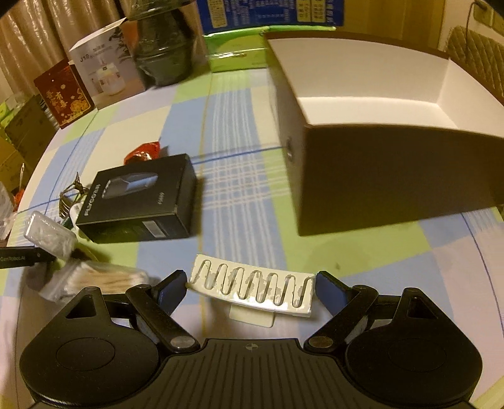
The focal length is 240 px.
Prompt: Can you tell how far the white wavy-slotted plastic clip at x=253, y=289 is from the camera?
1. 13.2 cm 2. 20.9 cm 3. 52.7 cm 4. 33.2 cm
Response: 1

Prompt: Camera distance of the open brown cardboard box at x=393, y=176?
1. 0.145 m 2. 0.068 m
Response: 1

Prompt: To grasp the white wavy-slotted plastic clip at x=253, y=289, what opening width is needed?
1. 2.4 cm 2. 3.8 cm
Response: 1

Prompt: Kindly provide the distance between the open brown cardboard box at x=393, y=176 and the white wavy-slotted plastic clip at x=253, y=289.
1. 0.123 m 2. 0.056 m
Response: 1

